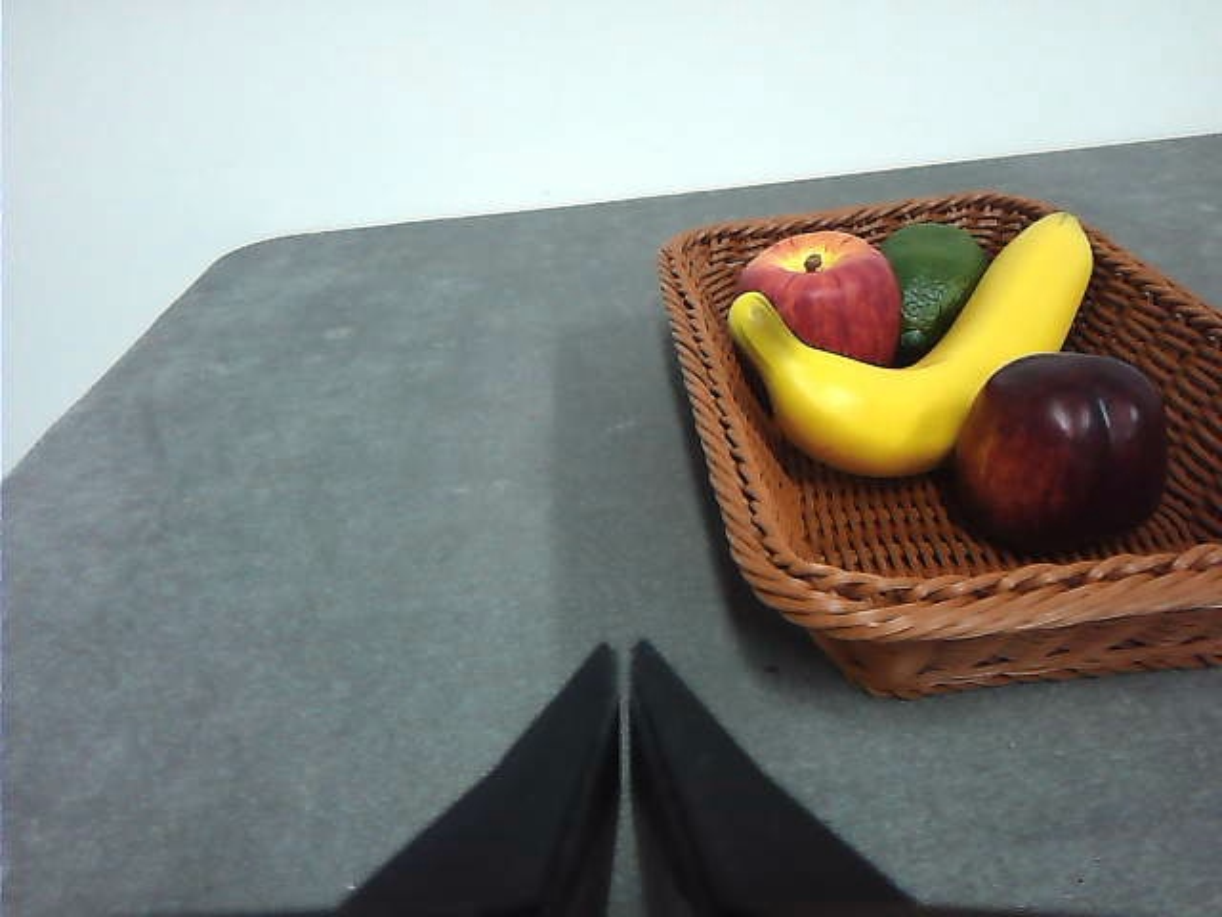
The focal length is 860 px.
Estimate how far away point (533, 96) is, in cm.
65.6
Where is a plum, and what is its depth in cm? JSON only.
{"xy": [1060, 449], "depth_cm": 26.1}
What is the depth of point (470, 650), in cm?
29.1
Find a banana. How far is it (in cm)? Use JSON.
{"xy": [917, 373], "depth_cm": 31.3}
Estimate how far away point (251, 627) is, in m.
0.310
